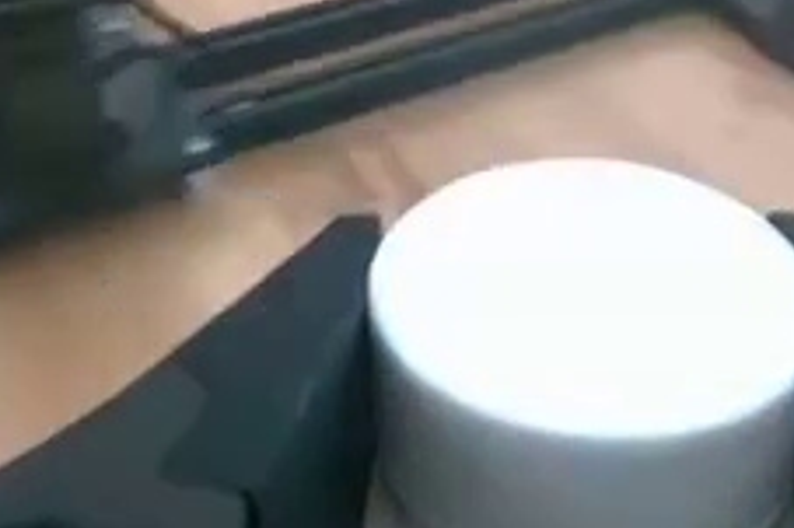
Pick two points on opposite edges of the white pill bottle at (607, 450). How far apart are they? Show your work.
True span ~ 3.1 cm
Endpoints: (382, 440), (791, 459)
Apparent span = sqrt((791 - 382)**2 + (459 - 440)**2) = 409 px
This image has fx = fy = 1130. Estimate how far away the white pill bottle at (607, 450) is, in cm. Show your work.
Depth = focal length * true span / apparent span = 1130 * 3.1 / 409 = 8.6 cm
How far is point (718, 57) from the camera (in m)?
0.612
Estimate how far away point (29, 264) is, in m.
0.459
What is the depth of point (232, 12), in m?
0.604
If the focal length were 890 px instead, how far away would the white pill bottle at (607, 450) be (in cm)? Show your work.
Depth = focal length * true span / apparent span = 890 * 3.1 / 409 = 6.7 cm
